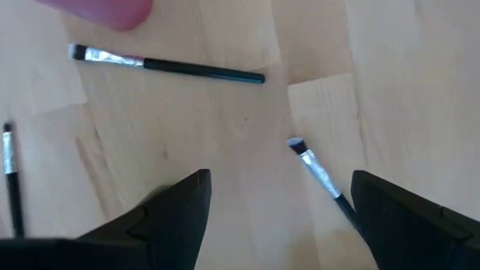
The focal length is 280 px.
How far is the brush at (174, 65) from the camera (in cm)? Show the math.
Actual size ~ 13.6 cm
Edge pixels: (69, 50), (264, 78)
Size in the image = sqrt((264 - 69)**2 + (78 - 50)**2) = 197 px
Distance from the camera = focal length * actual size / size in the image = 280 * 13.6 / 197 = 19.3 cm
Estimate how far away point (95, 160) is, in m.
0.206
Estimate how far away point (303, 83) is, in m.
0.193
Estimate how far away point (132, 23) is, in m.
0.180
